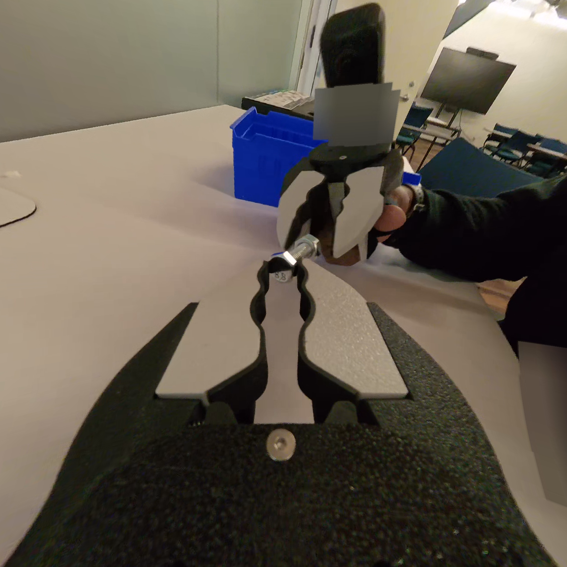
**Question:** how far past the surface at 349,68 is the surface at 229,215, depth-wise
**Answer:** 0.171 m.

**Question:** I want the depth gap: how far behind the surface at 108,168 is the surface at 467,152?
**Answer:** 0.406 m.

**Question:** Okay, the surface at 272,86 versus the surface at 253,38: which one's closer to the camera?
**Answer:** The surface at 253,38.

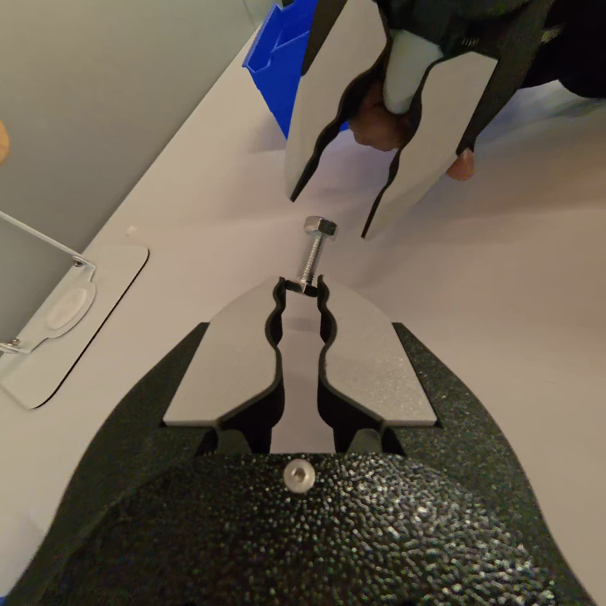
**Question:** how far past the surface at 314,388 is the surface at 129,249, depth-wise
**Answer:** 0.197 m.

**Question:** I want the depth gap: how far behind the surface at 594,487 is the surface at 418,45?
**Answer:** 0.021 m.

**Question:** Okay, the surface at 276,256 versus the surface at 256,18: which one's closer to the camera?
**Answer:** The surface at 276,256.

